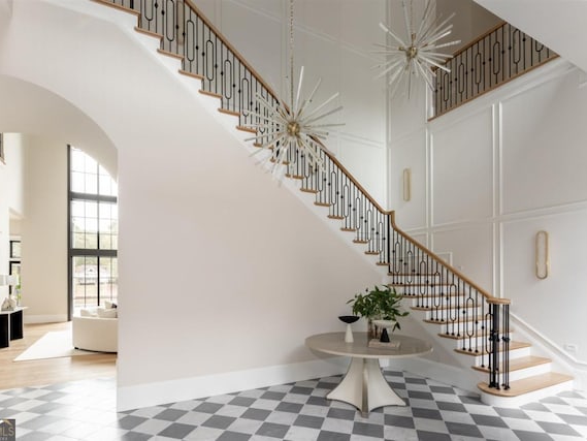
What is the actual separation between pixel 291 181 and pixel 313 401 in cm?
280

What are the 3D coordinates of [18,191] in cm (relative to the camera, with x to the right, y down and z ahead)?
(-732, -77, 994)

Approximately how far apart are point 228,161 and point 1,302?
756cm

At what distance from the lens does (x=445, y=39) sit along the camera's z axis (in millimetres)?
8043

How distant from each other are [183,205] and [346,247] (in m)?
2.50

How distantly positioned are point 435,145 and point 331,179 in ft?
6.87

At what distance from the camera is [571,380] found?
4.82 metres

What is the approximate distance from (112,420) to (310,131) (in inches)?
139

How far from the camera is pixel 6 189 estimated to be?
8.87 m

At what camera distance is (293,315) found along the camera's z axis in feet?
17.2

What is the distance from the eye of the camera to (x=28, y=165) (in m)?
11.0

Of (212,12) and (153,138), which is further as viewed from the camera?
(212,12)

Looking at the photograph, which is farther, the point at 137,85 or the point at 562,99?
the point at 562,99

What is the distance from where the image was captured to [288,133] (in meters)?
3.92

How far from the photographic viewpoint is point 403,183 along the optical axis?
26.2 ft

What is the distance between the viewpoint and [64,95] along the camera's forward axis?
398cm

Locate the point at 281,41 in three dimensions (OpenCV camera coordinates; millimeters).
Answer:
(-245, -3453, 7429)

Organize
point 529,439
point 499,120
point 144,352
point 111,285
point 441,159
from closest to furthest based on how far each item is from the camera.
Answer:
1. point 529,439
2. point 144,352
3. point 499,120
4. point 441,159
5. point 111,285

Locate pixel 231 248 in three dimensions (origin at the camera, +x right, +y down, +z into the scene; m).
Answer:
(-0.78, 0.35, 4.81)

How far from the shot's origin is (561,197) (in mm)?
5144

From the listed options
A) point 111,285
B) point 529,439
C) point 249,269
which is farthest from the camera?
point 111,285

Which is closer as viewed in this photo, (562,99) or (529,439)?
(529,439)

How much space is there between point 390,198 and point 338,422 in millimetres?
5529
